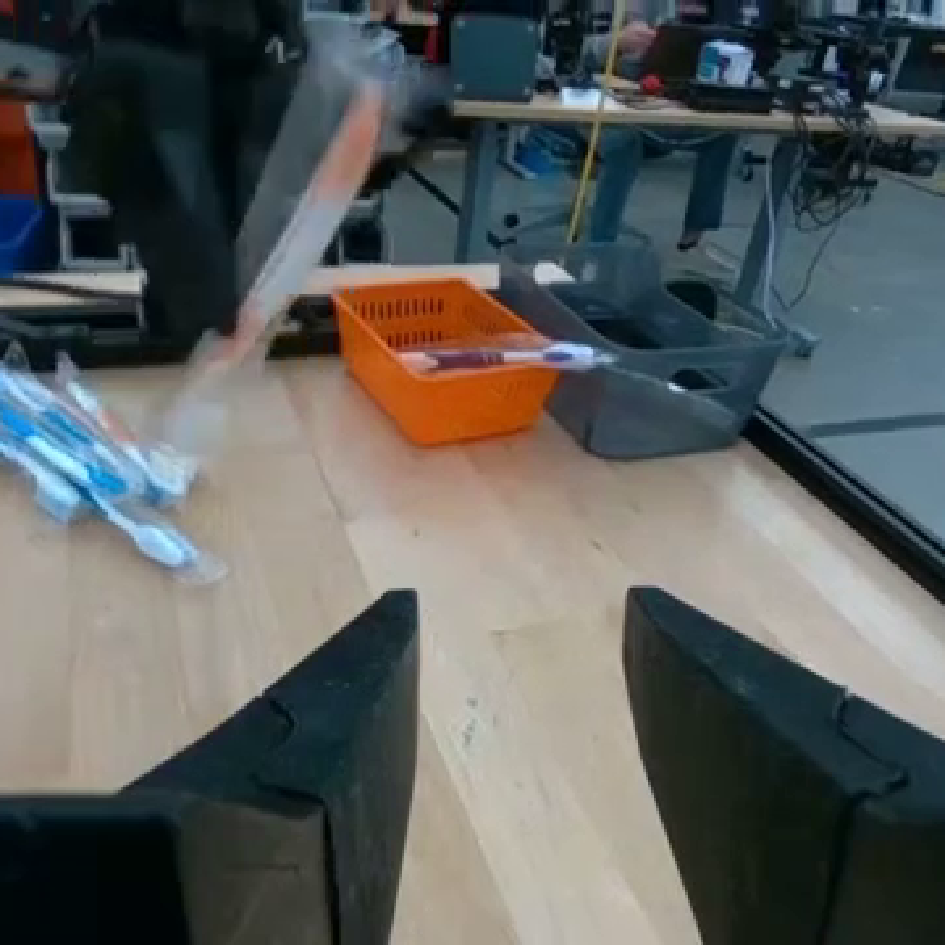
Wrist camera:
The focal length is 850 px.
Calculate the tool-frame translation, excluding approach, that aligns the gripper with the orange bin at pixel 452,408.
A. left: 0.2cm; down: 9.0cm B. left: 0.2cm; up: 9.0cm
A
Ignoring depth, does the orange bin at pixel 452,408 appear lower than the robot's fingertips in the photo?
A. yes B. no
B
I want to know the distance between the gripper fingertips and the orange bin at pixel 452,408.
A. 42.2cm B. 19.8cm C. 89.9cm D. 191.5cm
A
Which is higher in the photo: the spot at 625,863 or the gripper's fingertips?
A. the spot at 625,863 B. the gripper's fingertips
B
